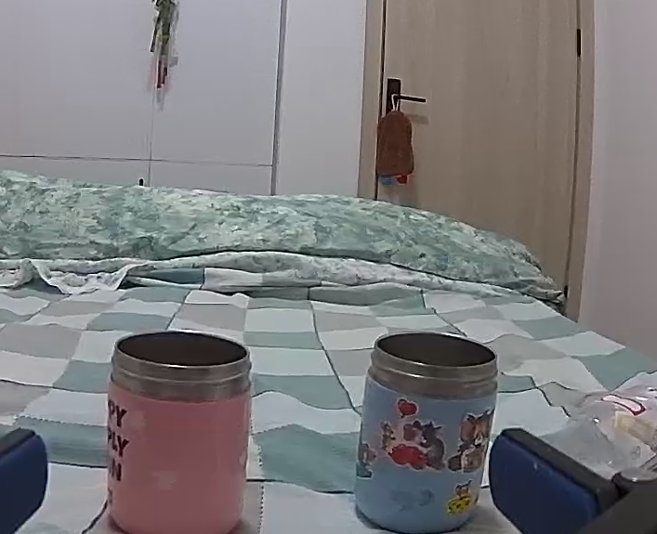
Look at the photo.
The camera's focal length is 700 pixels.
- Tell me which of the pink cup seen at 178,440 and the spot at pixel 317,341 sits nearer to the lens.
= pink cup seen at 178,440
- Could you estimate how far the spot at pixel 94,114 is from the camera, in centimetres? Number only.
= 229.8
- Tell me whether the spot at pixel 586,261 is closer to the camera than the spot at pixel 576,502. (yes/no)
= No
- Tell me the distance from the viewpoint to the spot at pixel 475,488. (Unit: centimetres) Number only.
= 40.9
